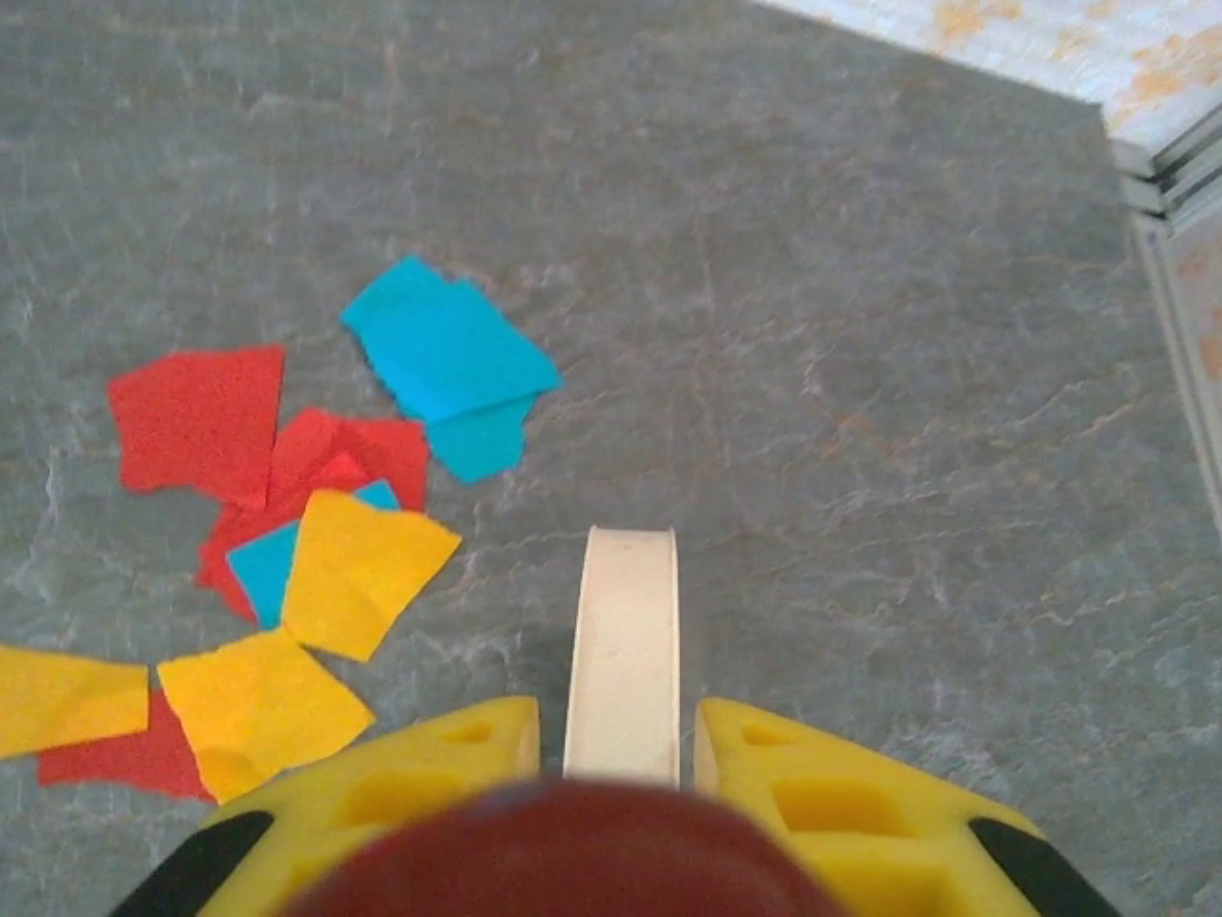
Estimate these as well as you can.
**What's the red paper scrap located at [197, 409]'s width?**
Approximately 5.3 centimetres.

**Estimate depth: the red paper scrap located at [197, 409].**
26.0 centimetres, roughly.

